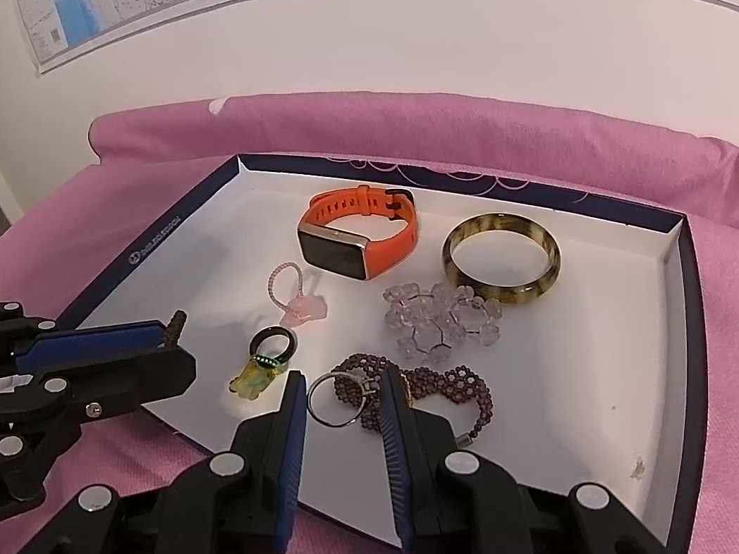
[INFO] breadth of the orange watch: 0.063 m
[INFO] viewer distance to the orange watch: 0.219 m
